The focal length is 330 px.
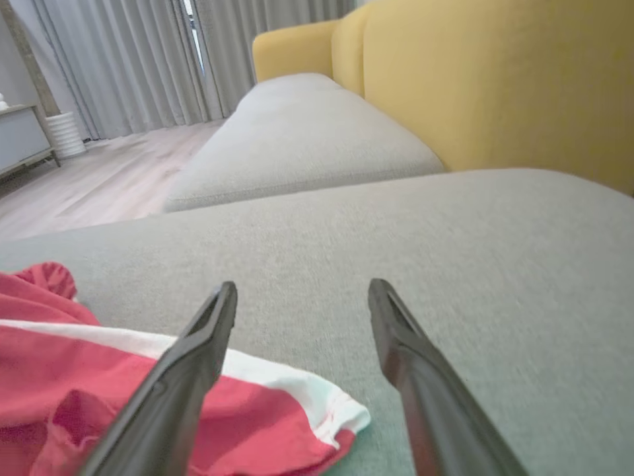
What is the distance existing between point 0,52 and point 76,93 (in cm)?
77.0

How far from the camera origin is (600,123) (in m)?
0.52

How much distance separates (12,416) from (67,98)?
4.19m

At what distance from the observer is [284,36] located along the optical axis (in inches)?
96.93

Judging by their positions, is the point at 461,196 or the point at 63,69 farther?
the point at 63,69

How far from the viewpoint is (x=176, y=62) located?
322.0cm

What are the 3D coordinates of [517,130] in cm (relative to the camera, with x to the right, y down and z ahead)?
(31.1, -16.6, 53.2)

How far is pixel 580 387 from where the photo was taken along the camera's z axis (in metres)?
0.16

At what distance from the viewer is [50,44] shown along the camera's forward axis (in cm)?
303.2

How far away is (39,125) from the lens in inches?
94.91

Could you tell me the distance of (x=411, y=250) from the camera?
27.5cm

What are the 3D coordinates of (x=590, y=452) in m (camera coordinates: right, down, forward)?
(0.121, 0.094, 0.138)

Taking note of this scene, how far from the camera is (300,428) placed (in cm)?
14.9

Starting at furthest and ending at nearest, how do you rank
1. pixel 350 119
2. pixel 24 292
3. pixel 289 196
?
pixel 350 119
pixel 289 196
pixel 24 292

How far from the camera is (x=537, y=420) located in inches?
5.95

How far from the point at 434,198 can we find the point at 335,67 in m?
2.19

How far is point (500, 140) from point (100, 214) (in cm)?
165.7

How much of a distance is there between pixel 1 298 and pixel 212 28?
367.0 cm

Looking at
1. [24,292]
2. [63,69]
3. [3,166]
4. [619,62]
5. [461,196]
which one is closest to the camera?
[24,292]

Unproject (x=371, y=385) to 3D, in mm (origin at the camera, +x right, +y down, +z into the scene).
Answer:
(29, 80, 172)

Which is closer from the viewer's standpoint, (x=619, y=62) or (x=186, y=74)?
(x=619, y=62)

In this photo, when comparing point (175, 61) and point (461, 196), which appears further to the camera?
point (175, 61)

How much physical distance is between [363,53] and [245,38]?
89.09 inches
